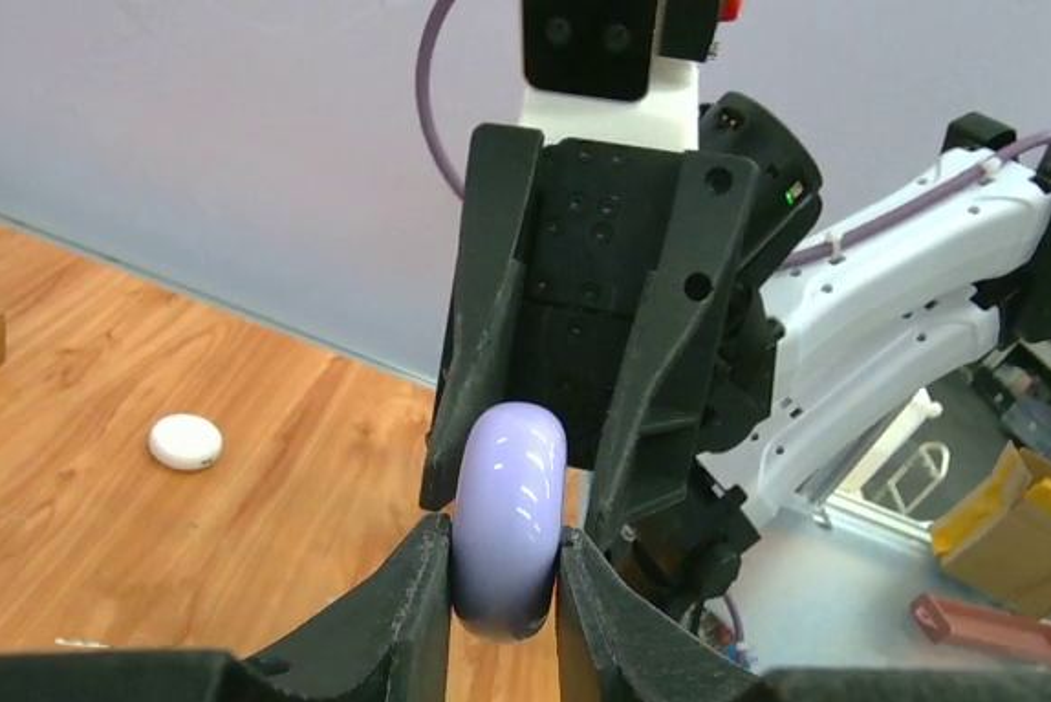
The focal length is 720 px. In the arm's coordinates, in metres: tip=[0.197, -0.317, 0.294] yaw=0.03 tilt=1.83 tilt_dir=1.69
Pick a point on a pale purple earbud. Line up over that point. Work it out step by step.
Pale purple earbud: at (508, 508)
Where the gripper would land: (502, 535)
Gap right in the picture ≈ -0.005 m
Gap up in the picture ≈ -0.015 m (measured parallel to the ground, though from here the point appears above the landing spot)
Picture right, in the arm's axes = (cos(yaw), sin(yaw)) = (cos(0.03), sin(0.03)) = (1.000, 0.030)
Picture up, in the arm's axes = (-sin(yaw), cos(yaw)) = (-0.030, 1.000)
Move = gap right · picture right + gap up · picture up = -0.005 · (1.000, 0.030) + (-0.015) · (-0.030, 1.000) = (-0.005, -0.015) m
Goal = tip + move = (0.197, -0.317) + (-0.005, -0.015) = (0.192, -0.332) m
Length of the move = √((-0.005)² + (-0.015)²) = 0.016 m
Already lined up (within 0.02 m)? 0.016 < 0.02, so yes
